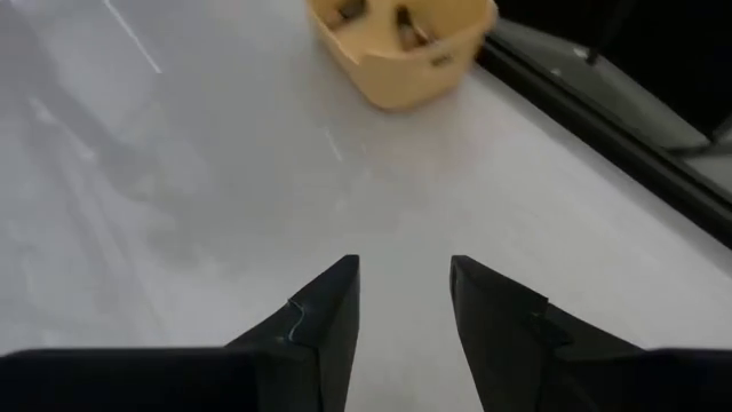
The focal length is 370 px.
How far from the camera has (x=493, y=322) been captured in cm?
7.5

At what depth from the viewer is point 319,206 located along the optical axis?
9.88 inches

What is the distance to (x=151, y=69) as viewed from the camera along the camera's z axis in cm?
31.5

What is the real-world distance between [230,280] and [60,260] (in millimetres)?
111

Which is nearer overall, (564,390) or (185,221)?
(564,390)

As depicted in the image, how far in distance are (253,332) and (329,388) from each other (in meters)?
0.017

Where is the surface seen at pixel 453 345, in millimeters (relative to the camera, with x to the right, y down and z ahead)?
(47, 77, 208)

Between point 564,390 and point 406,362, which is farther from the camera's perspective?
point 406,362

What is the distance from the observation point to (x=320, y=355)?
60mm

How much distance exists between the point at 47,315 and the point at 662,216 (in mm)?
391

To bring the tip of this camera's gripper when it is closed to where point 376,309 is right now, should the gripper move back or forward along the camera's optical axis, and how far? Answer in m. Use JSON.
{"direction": "forward", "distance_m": 0.108}

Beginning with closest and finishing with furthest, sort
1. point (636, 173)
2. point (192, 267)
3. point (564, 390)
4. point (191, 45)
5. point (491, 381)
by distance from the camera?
point (564, 390) < point (491, 381) < point (192, 267) < point (636, 173) < point (191, 45)

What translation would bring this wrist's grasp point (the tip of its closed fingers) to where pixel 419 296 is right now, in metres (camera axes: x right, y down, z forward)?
(0.019, 0.035, 0.112)

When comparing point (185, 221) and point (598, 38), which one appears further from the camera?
point (598, 38)

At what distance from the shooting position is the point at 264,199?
0.253 meters

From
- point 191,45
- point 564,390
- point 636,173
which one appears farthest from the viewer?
point 191,45

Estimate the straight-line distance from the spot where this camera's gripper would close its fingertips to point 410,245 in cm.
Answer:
12.9

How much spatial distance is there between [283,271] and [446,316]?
0.334 ft

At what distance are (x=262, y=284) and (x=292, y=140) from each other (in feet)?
0.363

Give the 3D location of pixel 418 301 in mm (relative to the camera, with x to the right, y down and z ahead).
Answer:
(29, 56, 220)

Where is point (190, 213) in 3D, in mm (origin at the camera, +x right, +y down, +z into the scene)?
(-120, 4, 248)

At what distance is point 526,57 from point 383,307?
0.229m

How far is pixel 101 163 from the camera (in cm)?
26.7

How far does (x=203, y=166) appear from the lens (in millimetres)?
267

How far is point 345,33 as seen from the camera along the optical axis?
0.332 metres

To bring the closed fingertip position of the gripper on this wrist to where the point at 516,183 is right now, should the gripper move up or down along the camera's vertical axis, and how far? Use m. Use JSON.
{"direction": "up", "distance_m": 0.035}

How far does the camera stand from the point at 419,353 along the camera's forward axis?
0.206 meters
